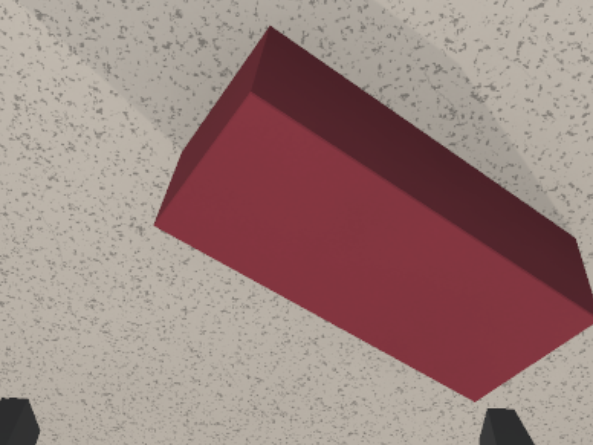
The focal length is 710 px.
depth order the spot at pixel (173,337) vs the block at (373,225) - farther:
The spot at pixel (173,337).
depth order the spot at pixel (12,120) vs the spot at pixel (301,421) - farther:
The spot at pixel (301,421).
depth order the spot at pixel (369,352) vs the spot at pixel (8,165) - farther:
The spot at pixel (369,352).
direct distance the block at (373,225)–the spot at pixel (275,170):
2.3 cm.
